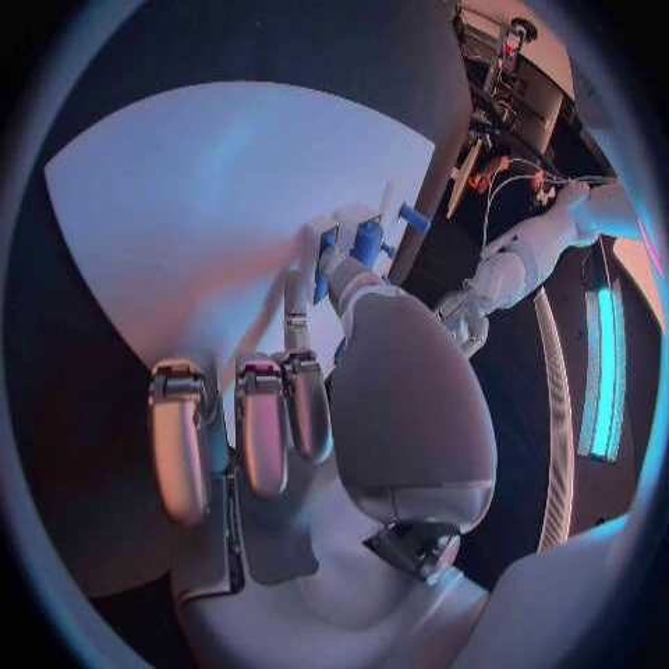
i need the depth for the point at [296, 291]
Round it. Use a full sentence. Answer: From the viewpoint of this photo, the point at [296, 291] is 0.13 m away.
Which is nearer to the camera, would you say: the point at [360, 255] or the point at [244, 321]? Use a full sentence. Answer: Of the point at [360, 255] and the point at [244, 321], the lower depth value goes to the point at [244, 321].
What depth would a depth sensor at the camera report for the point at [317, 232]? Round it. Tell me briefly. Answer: The depth at the point at [317, 232] is 0.12 m.
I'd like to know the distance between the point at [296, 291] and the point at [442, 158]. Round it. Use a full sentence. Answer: Between the point at [296, 291] and the point at [442, 158], the distance is 0.42 m.
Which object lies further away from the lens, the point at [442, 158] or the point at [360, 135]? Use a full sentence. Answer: Between the point at [442, 158] and the point at [360, 135], the one lying at greater depth is the point at [442, 158].
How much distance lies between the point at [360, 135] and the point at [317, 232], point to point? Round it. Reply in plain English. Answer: Straight-line distance, the point at [360, 135] to the point at [317, 232]: 0.07 m.
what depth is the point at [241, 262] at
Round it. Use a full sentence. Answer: From the lens, the point at [241, 262] is about 0.09 m away.
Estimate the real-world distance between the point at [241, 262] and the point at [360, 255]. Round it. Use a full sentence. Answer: As the crow flies, the point at [241, 262] to the point at [360, 255] is 0.09 m.
